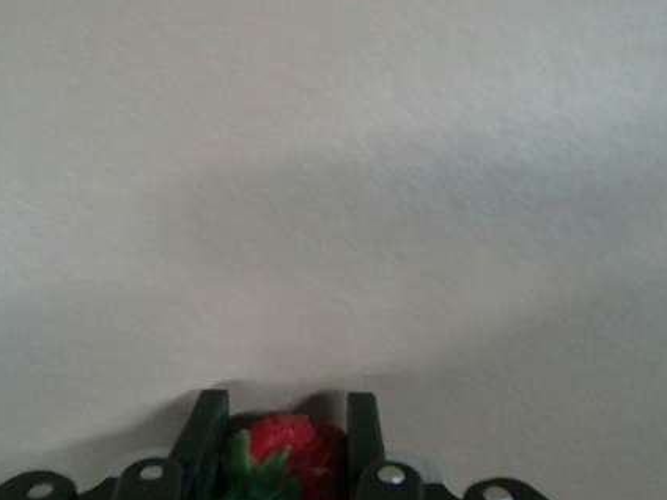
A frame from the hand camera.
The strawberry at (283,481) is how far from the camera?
5 in
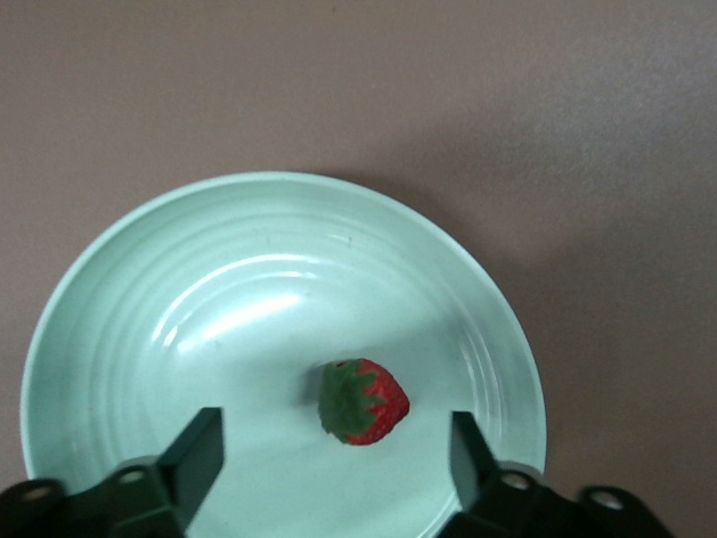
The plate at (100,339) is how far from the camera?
7 in
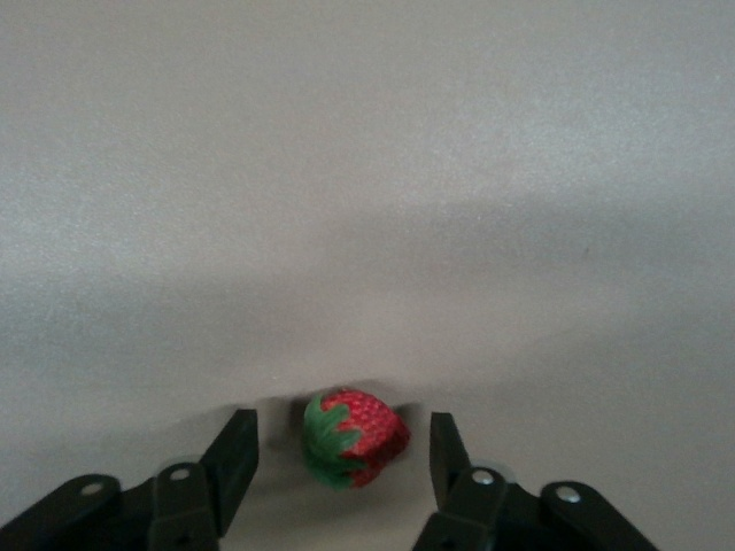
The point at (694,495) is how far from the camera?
7 in
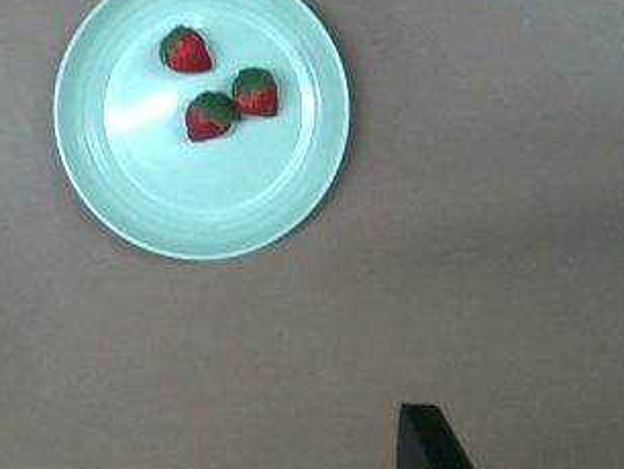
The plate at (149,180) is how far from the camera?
21 in
